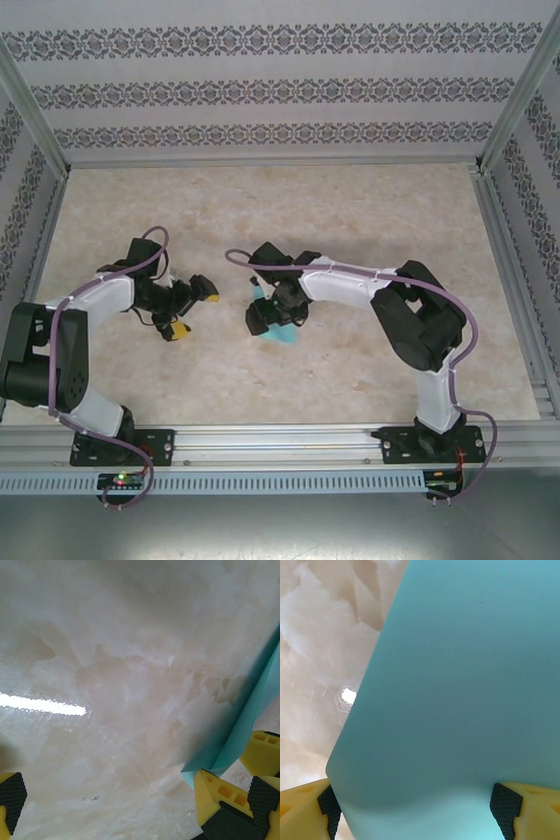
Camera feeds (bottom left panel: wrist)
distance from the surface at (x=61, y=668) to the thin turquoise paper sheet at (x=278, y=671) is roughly 20.4 centimetres
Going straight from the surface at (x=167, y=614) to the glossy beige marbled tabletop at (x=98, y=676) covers 4.1 centimetres.
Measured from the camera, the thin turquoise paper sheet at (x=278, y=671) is 21.4 centimetres away.
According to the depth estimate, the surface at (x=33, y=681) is 8.2 centimetres from the camera.
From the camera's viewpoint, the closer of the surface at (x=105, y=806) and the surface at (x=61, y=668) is the surface at (x=61, y=668).
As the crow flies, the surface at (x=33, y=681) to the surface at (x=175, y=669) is 7.3 centimetres.
